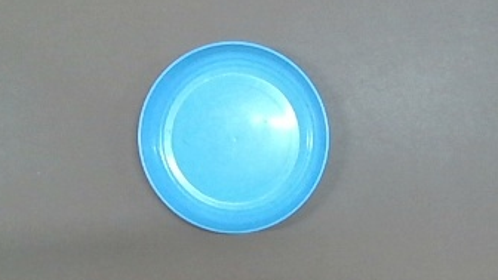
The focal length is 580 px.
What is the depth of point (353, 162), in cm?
61.5
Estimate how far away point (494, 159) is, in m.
0.61
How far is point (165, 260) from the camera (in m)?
0.62
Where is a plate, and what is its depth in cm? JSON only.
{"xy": [233, 137], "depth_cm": 60.4}
